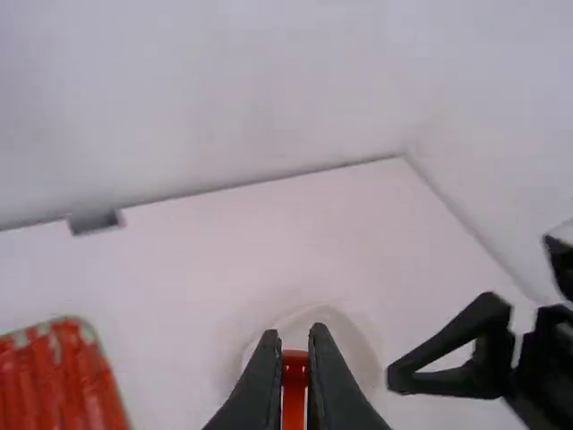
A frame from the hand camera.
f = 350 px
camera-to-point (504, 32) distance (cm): 75.0
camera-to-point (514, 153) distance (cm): 78.6
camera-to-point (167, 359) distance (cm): 39.9
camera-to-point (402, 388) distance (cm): 19.3
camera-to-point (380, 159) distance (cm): 94.0
